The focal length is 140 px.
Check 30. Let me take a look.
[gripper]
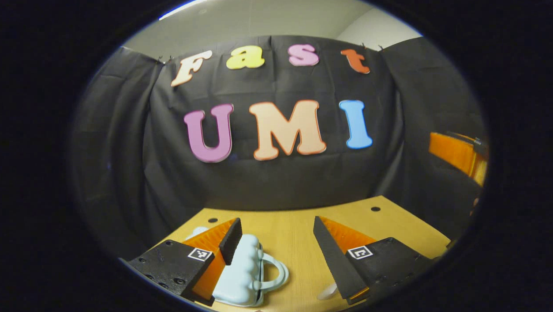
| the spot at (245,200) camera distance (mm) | 707 |
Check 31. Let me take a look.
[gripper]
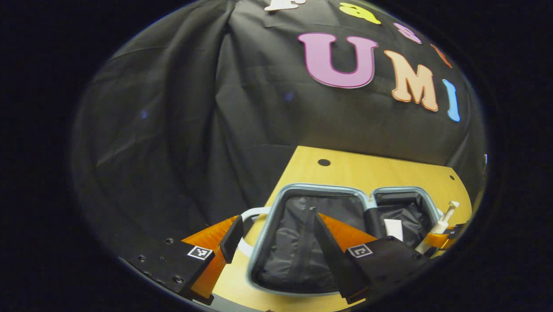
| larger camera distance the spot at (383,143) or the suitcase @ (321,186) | spot at (383,143) |
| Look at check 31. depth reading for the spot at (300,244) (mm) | 228 |
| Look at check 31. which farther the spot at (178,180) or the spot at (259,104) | spot at (259,104) |
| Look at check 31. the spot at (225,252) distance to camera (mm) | 71 |
